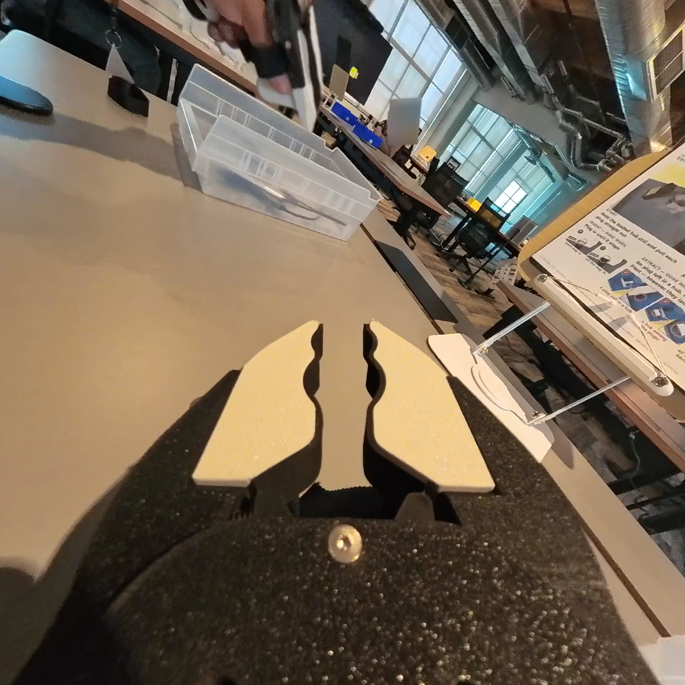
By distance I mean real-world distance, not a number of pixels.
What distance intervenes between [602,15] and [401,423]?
4.63m

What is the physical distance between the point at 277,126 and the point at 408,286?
388 mm

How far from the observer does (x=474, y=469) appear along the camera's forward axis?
6.7 centimetres

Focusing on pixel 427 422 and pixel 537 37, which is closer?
pixel 427 422

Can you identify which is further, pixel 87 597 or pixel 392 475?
pixel 392 475

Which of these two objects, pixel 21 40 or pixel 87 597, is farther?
pixel 21 40

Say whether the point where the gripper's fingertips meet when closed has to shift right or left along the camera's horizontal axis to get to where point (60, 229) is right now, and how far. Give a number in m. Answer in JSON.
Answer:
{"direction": "left", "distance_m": 0.233}

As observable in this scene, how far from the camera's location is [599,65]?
413.9cm

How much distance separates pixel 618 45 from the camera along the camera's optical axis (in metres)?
2.83

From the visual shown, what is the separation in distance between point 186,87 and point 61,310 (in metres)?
0.46

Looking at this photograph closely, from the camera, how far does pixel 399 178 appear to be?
243.3cm

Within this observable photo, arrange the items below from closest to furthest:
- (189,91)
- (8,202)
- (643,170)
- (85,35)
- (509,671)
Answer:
(509,671), (8,202), (643,170), (189,91), (85,35)

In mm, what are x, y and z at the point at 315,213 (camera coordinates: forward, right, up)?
(485, -45, 218)

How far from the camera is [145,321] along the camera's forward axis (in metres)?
0.22

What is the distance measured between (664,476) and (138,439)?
180.7cm

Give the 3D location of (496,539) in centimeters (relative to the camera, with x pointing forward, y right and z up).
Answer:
(5.5, 3.0, -3.8)

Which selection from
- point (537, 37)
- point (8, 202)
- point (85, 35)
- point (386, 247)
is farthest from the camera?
point (537, 37)

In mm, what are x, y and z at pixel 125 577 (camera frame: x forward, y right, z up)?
(48, -36, -39)

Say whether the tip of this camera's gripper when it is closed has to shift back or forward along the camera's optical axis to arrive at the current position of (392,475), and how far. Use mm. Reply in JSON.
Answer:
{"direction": "back", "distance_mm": 75}

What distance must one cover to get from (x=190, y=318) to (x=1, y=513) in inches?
6.10

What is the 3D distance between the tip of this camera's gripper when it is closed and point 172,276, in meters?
0.21

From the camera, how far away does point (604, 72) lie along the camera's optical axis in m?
4.19

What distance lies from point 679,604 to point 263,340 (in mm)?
581

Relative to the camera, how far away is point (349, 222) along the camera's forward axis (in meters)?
0.53

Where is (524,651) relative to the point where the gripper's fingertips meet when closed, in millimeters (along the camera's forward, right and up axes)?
(-105, 24, -51)

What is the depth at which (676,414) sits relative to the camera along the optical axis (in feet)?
1.11

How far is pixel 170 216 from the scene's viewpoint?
32.6 centimetres
